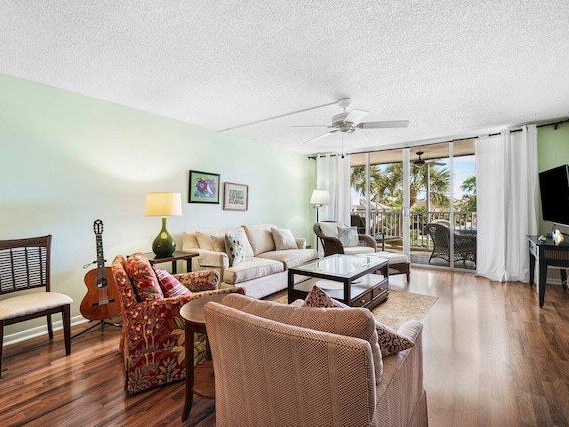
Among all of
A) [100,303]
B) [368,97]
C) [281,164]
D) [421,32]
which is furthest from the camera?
[281,164]

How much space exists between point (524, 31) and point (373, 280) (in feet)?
8.71

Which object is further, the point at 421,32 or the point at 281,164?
the point at 281,164

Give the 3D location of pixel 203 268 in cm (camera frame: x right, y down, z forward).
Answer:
(-97, 65, 350)

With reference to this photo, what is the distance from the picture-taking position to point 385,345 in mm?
1184

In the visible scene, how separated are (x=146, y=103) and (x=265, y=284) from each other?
8.22 feet

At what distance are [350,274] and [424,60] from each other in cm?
197

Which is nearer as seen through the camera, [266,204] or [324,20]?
[324,20]

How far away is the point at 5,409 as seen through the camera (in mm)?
1647

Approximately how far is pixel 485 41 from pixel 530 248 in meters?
3.24

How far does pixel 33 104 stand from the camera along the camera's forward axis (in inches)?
104

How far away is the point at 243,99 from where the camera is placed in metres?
3.19

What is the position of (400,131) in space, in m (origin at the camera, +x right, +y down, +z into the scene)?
(1.76, -1.24, 4.57)

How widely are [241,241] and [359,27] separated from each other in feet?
9.24

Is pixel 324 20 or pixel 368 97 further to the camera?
pixel 368 97

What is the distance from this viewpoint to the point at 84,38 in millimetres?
2019

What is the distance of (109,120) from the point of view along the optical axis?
3186 mm

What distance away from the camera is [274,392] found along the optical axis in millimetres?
985

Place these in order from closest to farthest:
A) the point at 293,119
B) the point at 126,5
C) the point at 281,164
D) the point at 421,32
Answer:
the point at 126,5
the point at 421,32
the point at 293,119
the point at 281,164

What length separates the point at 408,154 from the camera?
217 inches

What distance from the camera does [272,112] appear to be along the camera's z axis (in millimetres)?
3622

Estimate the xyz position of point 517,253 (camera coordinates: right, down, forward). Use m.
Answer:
(3.37, 0.58, 4.43)

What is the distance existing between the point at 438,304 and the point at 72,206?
411 cm
